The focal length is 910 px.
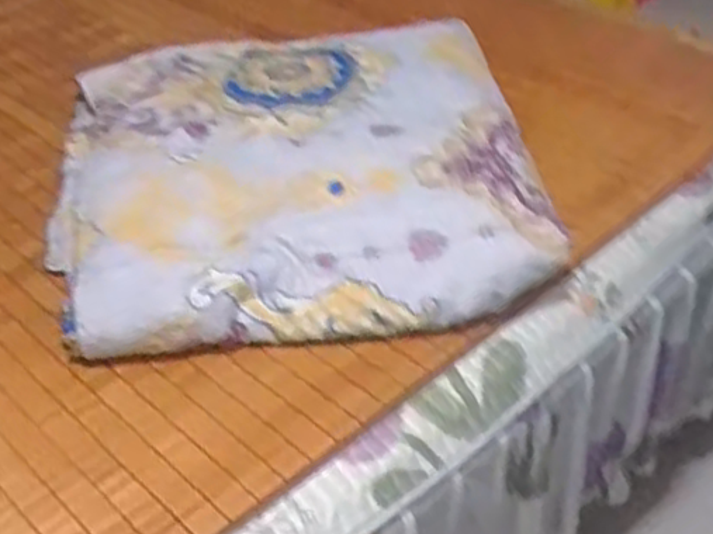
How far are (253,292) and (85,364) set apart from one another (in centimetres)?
20.6

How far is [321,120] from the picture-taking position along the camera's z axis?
4.132 feet

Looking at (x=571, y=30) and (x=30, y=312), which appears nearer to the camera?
(x=30, y=312)

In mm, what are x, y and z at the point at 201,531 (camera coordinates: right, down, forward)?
(-146, 250, 848)

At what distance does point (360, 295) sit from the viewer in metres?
1.038

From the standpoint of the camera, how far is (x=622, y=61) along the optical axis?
1.574 meters

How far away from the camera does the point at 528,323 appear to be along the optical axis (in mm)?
1064

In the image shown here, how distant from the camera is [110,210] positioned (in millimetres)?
1099

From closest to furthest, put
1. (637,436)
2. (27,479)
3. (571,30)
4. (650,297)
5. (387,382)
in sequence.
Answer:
(27,479) → (387,382) → (650,297) → (637,436) → (571,30)

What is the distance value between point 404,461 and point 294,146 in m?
0.461

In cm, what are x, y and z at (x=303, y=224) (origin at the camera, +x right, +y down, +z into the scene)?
(-6.4, -5.0, 107.9)

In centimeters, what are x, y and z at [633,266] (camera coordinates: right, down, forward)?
(34.4, 0.0, 115.6)

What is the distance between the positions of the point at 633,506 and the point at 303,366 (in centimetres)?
62.6

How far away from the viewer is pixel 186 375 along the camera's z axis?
1011 millimetres

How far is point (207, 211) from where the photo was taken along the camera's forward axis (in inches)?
42.18

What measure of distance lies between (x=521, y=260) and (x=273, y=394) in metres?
0.321

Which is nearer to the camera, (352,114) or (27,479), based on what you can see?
(27,479)

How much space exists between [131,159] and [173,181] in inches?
7.59

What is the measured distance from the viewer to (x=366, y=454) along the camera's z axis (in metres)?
0.940

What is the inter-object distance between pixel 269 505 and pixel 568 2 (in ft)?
4.439

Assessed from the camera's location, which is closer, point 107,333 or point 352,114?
point 107,333

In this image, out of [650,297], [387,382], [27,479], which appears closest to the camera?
[27,479]

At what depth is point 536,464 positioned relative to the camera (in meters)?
1.073
